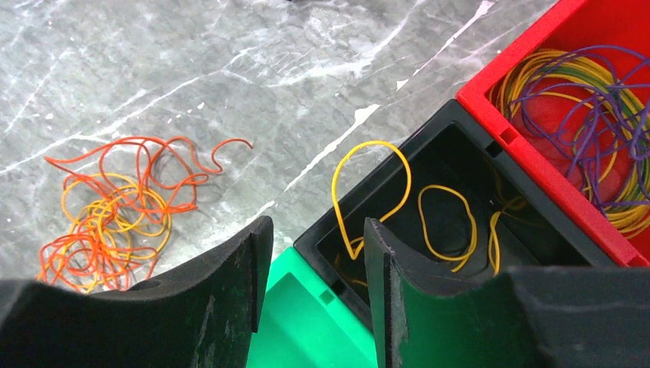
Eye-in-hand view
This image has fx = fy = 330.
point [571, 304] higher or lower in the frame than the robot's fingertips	Lower.
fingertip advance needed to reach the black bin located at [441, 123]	5.7 cm.
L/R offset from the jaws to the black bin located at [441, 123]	Right 6.5 cm.
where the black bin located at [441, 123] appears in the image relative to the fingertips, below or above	Above.
